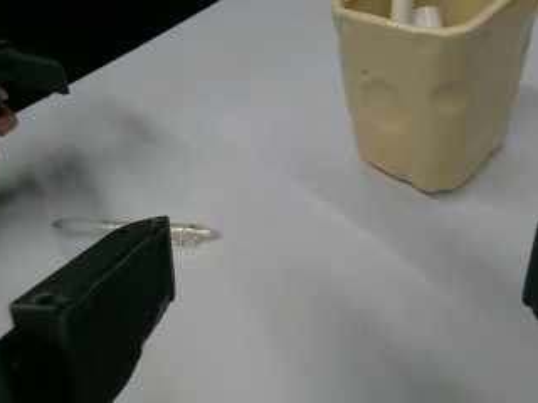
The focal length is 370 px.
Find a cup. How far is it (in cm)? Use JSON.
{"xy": [432, 78], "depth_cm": 16.5}
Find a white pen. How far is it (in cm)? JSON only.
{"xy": [189, 234], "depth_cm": 25.2}
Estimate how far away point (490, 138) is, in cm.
21.6
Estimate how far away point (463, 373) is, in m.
0.16
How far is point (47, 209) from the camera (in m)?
0.32
